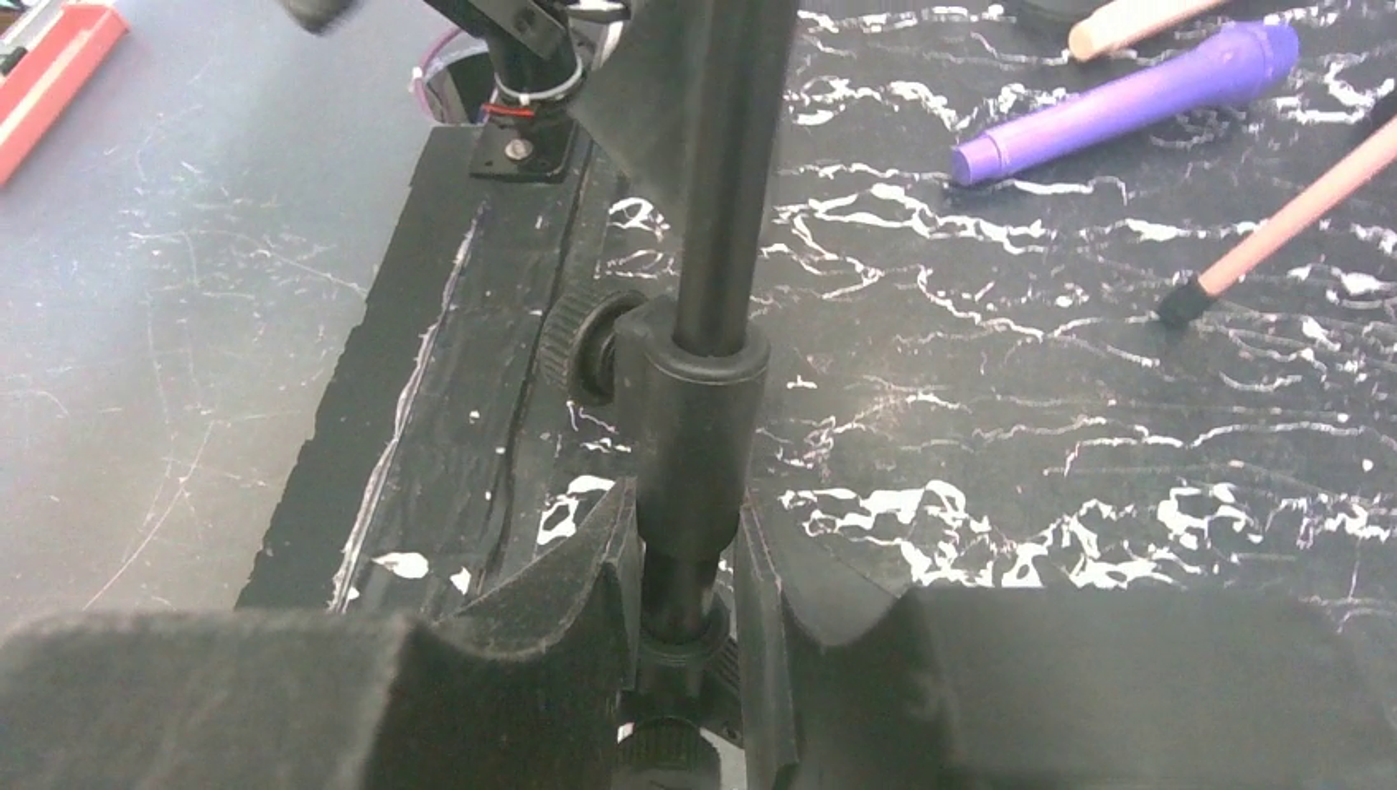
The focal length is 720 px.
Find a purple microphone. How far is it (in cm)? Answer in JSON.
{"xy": [1244, 58], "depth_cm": 44.9}
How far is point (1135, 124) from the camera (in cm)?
45.7
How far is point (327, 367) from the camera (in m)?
0.432
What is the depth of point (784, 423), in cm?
39.0
